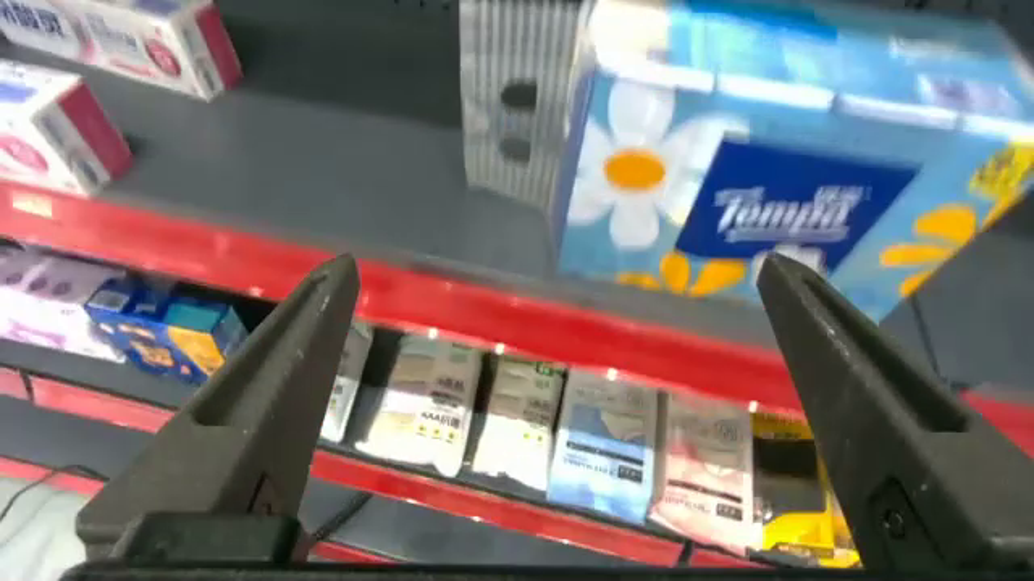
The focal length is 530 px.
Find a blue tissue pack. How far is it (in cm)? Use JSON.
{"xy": [601, 473], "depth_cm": 68.3}
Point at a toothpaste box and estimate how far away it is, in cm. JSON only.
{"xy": [155, 41], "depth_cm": 37.5}
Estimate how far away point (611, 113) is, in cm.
24.6
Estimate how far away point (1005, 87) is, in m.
0.256
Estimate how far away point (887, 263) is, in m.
0.317
